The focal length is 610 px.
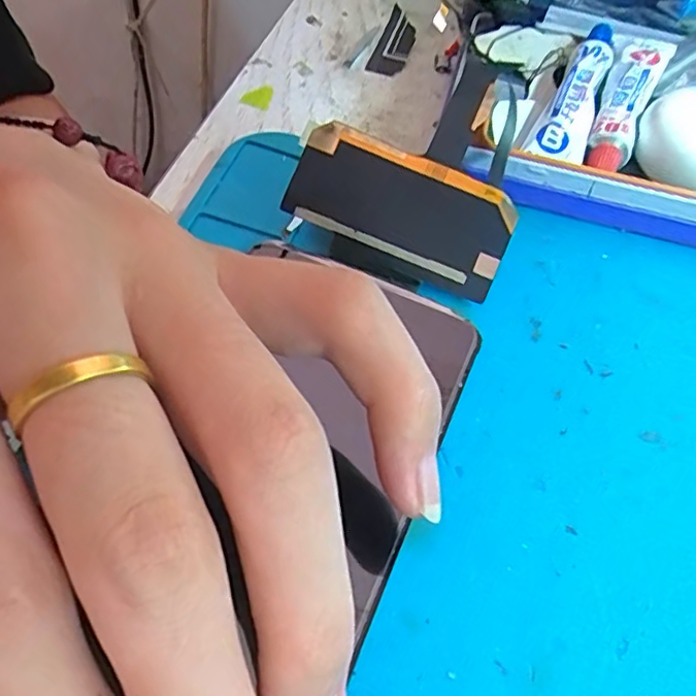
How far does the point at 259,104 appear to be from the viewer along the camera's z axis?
23.2cm

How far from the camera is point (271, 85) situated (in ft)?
0.798

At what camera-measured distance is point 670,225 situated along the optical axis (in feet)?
0.662

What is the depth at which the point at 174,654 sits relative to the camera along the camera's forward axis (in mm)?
81

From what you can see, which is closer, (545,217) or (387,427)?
(387,427)

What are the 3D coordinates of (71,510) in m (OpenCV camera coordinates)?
(-0.037, 0.022, 0.080)

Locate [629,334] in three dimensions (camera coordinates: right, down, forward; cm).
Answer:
(8.1, -0.4, 17.9)

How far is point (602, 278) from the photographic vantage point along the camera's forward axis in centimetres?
19.2

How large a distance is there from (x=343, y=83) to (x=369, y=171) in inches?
3.39

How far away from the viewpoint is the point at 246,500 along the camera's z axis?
90 mm

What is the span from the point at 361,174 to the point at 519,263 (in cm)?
5.5

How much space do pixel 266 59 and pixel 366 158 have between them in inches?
4.02

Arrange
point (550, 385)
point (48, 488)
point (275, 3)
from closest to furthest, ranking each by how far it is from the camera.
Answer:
point (48, 488), point (550, 385), point (275, 3)

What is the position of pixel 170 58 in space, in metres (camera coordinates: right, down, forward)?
(-0.201, -0.328, 0.699)

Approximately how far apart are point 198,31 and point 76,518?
2.315 ft

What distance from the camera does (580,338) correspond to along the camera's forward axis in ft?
0.578

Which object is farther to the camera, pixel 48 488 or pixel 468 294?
pixel 468 294

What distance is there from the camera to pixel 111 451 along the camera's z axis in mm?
83

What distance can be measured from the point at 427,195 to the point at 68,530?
0.451 feet

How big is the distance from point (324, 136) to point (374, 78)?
90mm

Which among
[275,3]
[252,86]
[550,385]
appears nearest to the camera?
[550,385]

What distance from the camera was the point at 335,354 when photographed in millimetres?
116

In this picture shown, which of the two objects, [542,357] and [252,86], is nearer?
[542,357]
